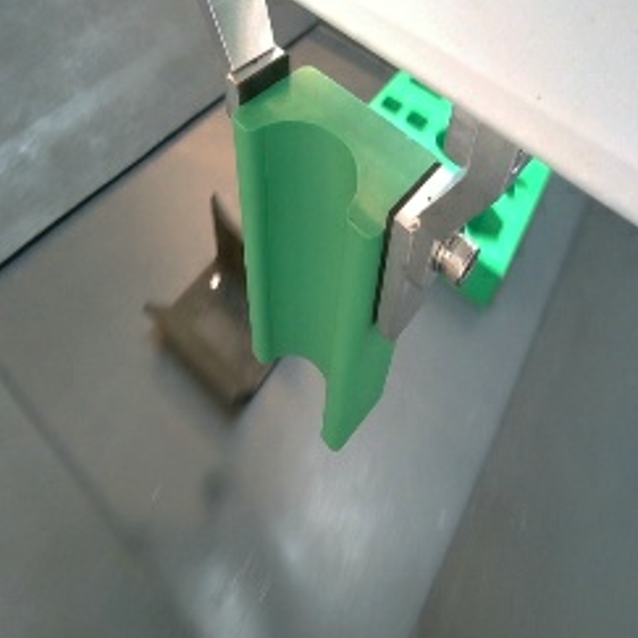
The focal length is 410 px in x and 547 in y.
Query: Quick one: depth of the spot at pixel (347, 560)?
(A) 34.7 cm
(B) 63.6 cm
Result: (A)
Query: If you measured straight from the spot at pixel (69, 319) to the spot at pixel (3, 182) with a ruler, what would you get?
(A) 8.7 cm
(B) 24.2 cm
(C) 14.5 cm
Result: (C)
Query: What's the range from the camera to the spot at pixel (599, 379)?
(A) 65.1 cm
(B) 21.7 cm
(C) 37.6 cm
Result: (C)
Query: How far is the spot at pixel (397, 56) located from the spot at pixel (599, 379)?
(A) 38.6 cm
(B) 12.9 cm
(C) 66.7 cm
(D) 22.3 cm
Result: (A)
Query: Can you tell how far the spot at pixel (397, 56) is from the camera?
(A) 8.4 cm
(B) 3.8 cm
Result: (A)
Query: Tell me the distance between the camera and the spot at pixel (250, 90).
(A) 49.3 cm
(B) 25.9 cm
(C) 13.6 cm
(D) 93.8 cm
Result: (C)
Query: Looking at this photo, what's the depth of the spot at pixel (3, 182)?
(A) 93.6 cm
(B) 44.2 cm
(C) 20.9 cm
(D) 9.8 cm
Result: (B)
